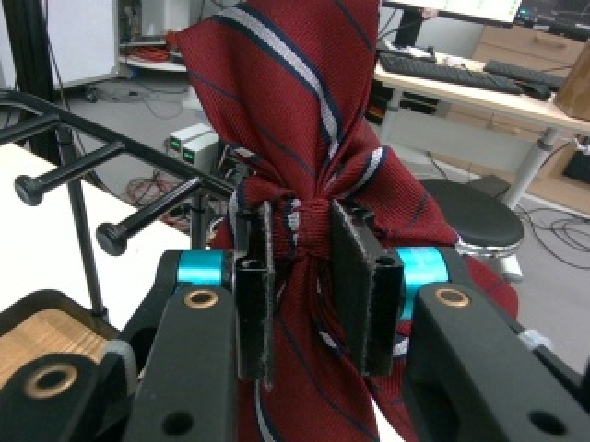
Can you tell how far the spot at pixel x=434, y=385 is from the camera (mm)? 68 millimeters
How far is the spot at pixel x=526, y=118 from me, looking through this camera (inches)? 45.8 inches
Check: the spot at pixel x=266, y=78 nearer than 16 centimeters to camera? Yes
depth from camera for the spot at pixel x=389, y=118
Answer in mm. 1660 millimeters
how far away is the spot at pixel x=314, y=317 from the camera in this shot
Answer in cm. 10.0 centimeters
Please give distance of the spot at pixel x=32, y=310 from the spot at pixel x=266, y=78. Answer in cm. 30.0 centimeters
